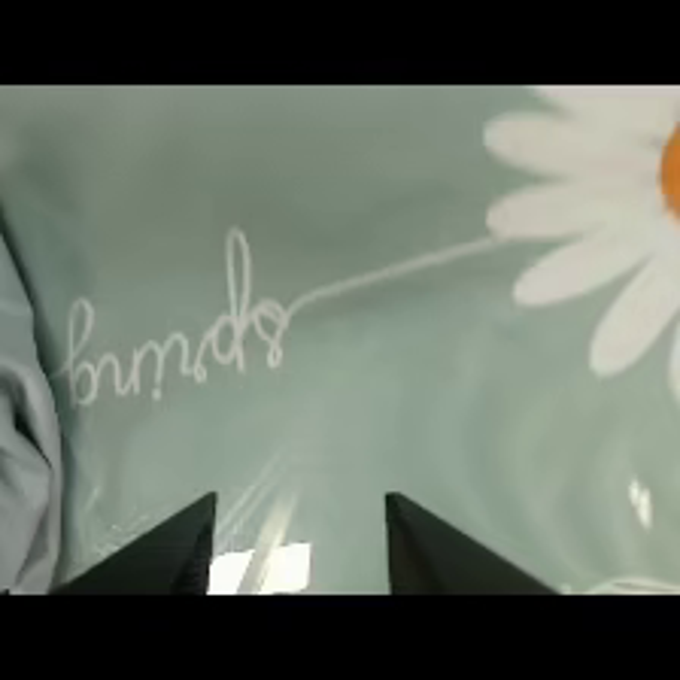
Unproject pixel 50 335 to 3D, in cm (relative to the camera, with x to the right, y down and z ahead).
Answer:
(-9.4, -1.6, 26.8)

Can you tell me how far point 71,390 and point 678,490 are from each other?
21.6cm

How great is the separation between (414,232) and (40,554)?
0.736 feet

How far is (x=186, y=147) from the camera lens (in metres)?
0.219

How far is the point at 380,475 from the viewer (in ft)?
0.783

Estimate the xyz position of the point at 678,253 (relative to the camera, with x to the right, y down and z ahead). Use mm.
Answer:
(100, -32, 182)

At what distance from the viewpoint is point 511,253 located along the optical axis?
19.5cm

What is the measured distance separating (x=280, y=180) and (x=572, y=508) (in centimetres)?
13.7

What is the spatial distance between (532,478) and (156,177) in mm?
154

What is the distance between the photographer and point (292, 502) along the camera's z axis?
0.843 feet

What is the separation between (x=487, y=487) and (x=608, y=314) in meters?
0.068

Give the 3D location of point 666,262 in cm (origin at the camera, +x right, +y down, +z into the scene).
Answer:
(9.7, -3.0, 18.3)

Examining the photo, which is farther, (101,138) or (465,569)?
(101,138)

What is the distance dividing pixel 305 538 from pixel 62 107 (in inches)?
6.80

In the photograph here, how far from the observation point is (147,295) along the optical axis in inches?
9.63

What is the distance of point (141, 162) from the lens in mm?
226

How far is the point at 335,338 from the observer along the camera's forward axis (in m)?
0.225

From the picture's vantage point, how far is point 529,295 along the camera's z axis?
199 millimetres

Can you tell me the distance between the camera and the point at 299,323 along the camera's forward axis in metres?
0.228

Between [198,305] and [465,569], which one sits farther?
[198,305]
